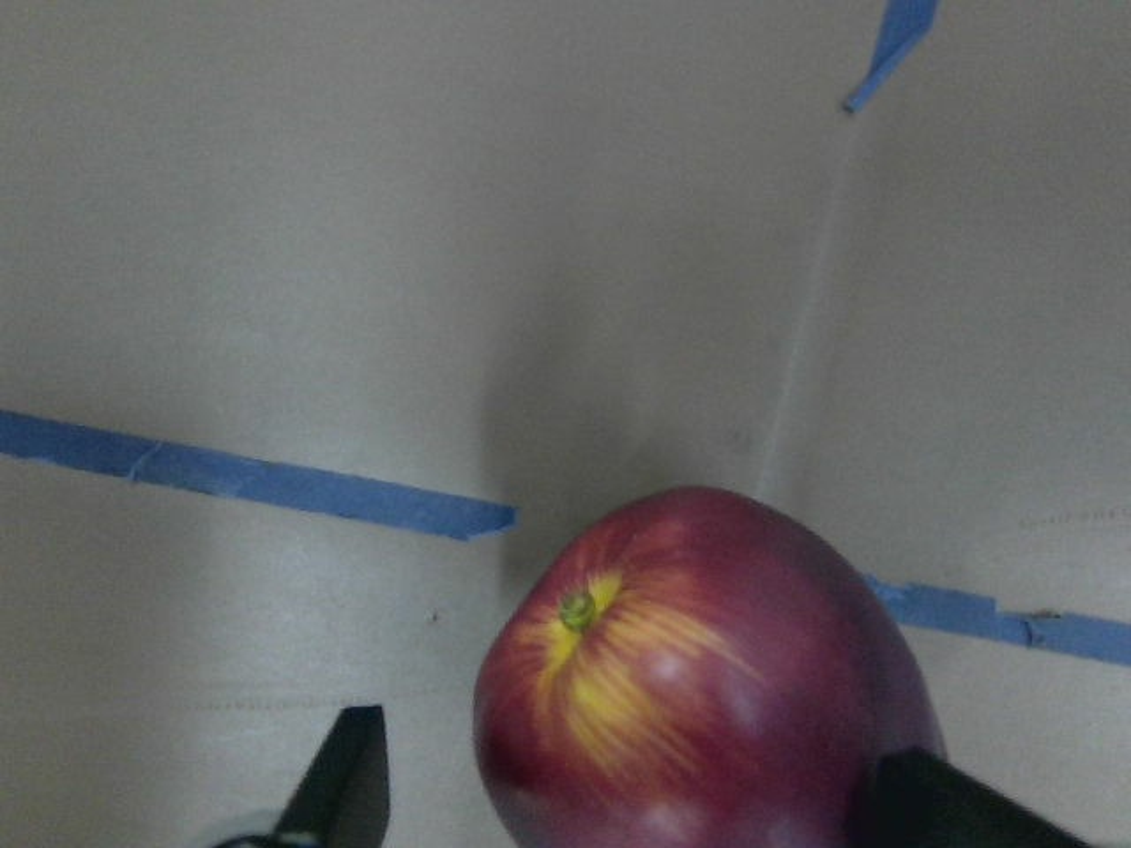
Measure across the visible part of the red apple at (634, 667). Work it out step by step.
True size ≈ 7.4 cm
Endpoints: (481, 667), (918, 667)
Size in pixels = 918 − 481 = 437 px
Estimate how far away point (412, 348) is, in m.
0.174
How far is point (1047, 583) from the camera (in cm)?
18.4
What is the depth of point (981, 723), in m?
0.190
